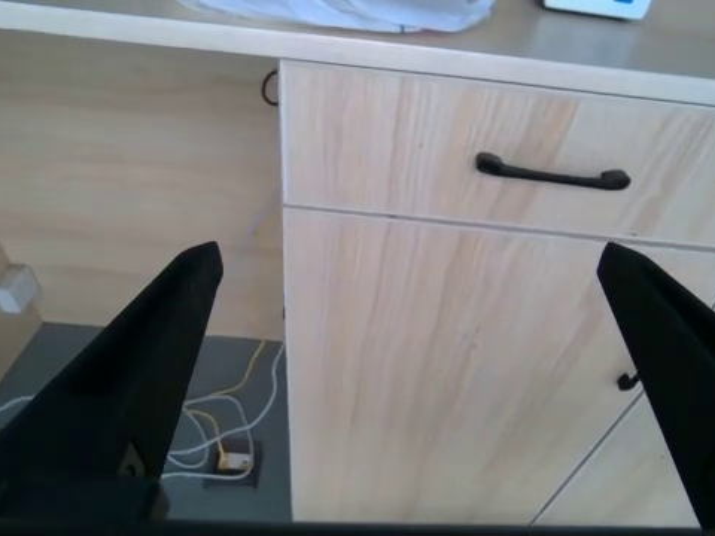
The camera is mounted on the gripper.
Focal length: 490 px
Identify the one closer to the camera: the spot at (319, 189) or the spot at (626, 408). The spot at (319, 189).
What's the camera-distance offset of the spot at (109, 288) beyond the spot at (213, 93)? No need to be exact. 0.34 m.
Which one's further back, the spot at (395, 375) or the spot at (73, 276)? The spot at (73, 276).
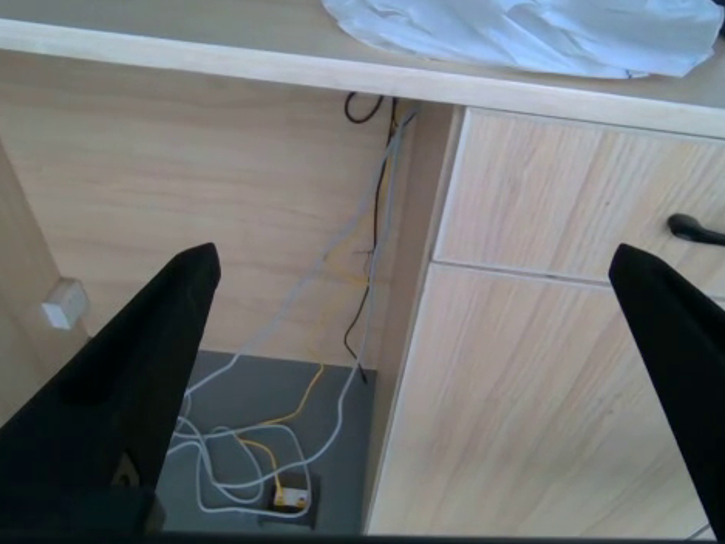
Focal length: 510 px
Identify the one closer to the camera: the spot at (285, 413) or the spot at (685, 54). The spot at (685, 54).
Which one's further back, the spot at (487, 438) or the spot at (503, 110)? The spot at (487, 438).
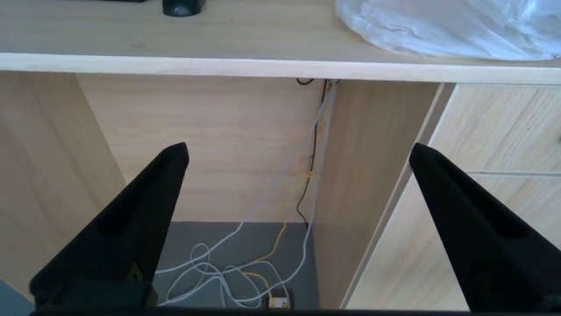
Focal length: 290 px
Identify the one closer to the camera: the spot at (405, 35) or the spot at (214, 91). The spot at (405, 35).
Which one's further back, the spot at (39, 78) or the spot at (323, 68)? The spot at (39, 78).
